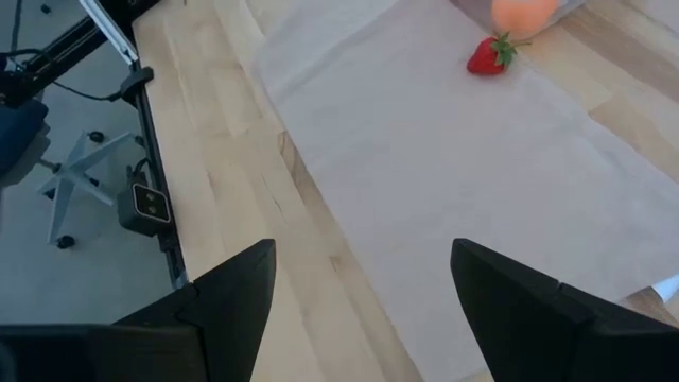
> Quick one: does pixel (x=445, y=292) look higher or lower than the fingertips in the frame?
lower
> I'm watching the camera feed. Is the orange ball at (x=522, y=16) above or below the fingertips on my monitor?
above
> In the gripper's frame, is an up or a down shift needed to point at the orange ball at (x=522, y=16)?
up
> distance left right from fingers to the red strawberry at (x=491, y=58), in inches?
right by 5.2 inches
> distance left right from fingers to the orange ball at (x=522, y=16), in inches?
right by 6.1 inches
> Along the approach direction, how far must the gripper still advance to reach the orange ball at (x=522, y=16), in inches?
9.6 inches
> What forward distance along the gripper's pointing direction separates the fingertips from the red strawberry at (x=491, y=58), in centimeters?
24.5 centimeters
